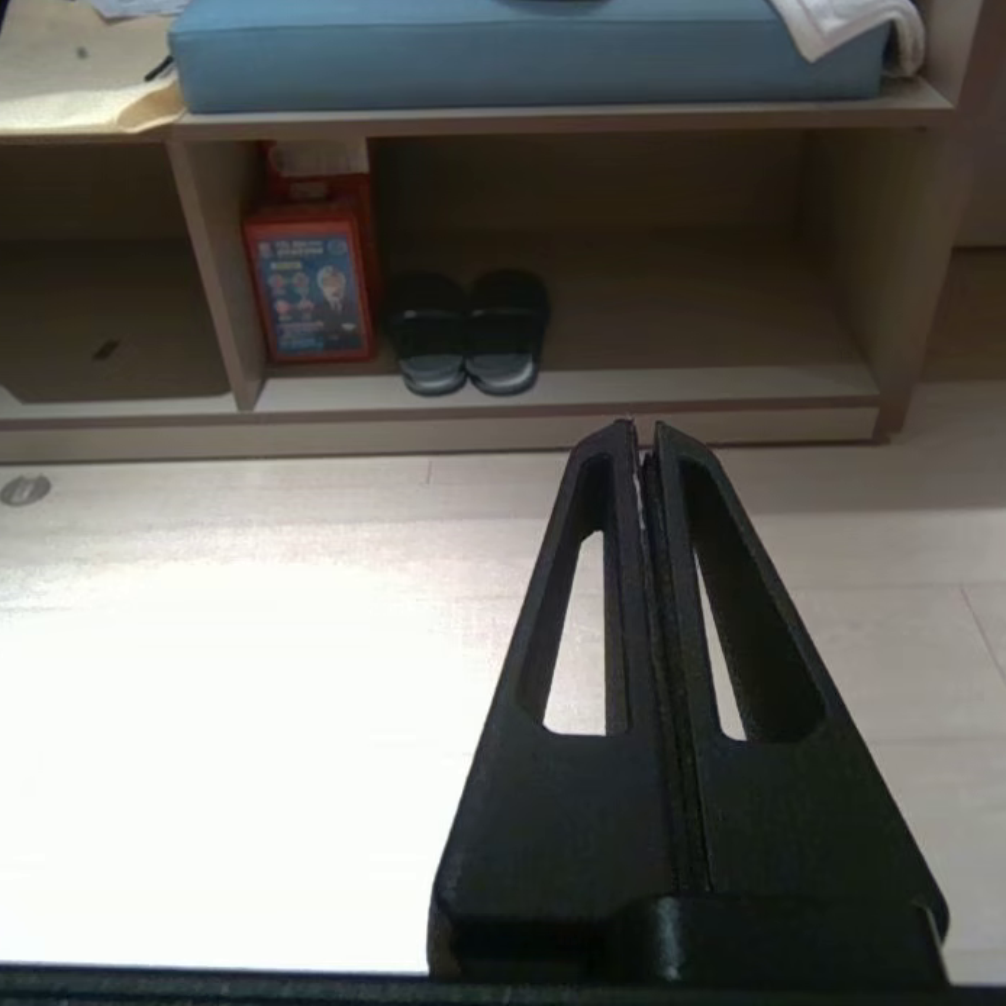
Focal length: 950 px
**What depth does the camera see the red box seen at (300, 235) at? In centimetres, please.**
about 112.6 cm

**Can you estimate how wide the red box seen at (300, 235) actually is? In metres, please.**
about 0.138 m

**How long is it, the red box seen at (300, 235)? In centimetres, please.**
about 19.5 cm

